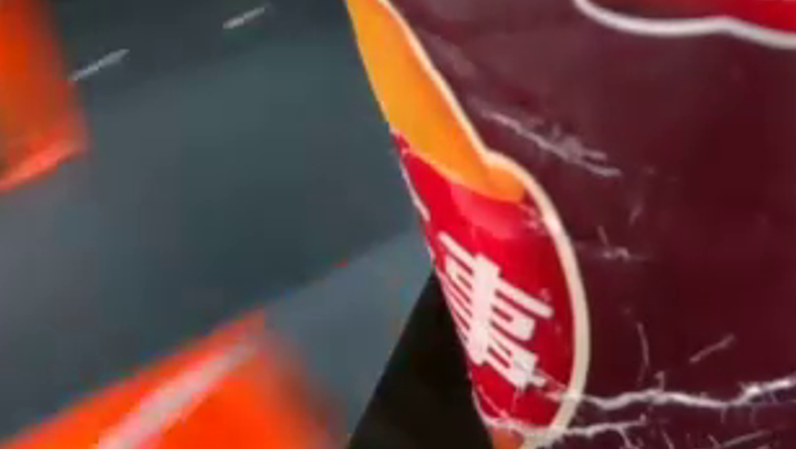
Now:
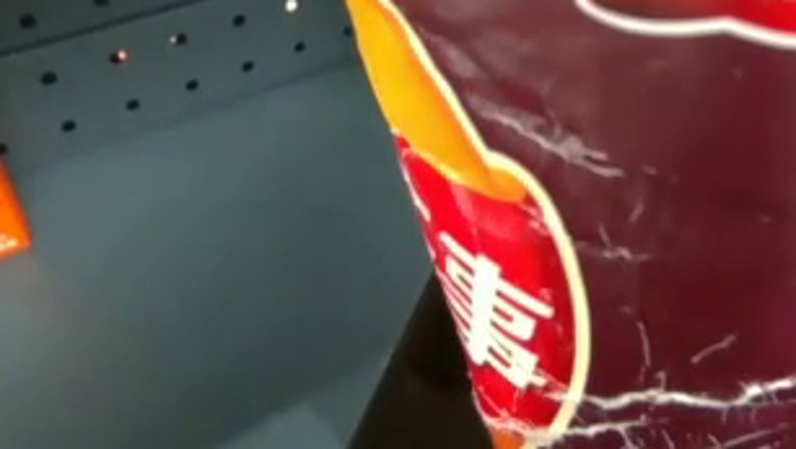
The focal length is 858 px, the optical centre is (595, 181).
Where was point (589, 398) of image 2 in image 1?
on the gripper
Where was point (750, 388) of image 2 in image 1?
on the gripper
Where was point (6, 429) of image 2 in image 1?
[47, 304]
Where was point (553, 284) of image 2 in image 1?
on the gripper
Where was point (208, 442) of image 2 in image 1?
[213, 311]
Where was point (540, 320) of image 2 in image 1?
on the gripper
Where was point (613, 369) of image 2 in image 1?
on the gripper
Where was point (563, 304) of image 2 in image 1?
on the gripper
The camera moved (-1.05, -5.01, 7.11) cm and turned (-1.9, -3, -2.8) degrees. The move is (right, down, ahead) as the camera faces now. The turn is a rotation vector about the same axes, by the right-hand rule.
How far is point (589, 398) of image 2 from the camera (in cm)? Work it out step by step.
Match in image 1: it moves with the camera, so can't triangulate
Depth by eye ≈ 5.7 cm
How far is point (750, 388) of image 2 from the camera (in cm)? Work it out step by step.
Match in image 1: it moves with the camera, so can't triangulate
Depth by eye ≈ 5.4 cm
